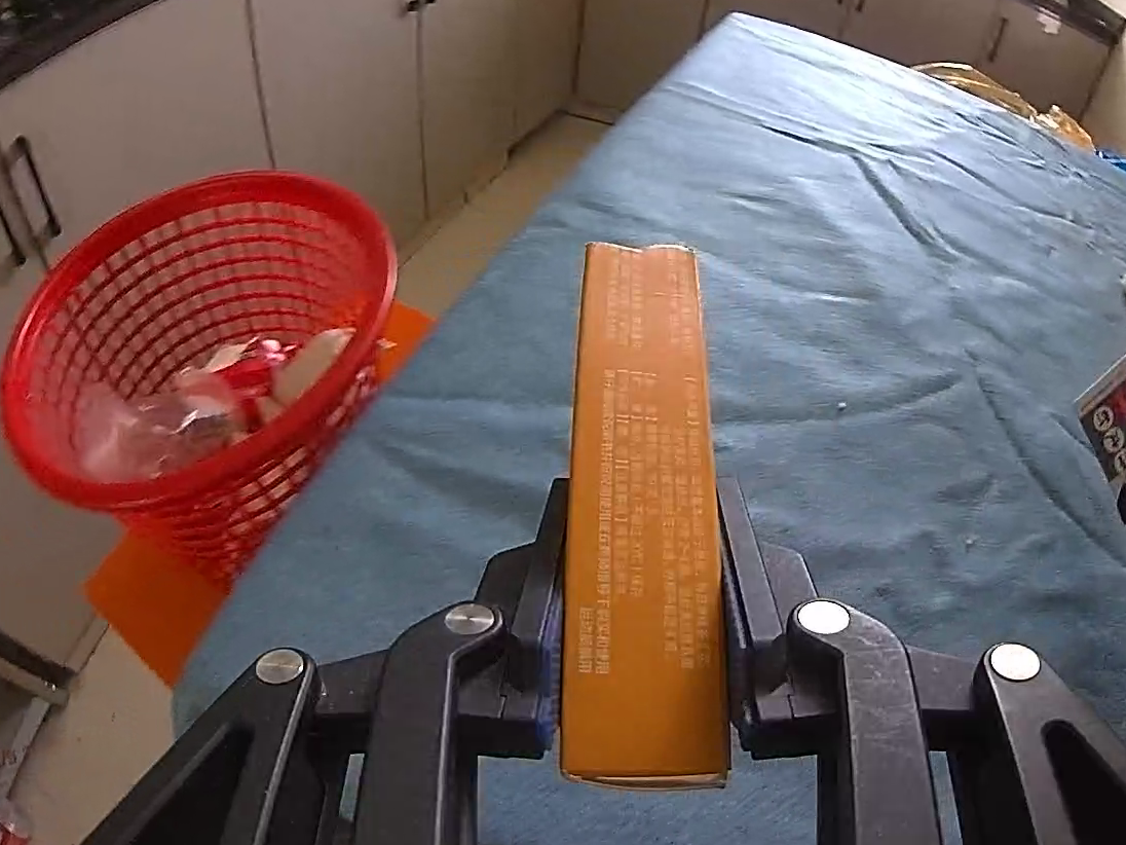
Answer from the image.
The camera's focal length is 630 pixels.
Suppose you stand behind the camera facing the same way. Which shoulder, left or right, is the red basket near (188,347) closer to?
Left.
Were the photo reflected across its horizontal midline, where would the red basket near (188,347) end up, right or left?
Left.
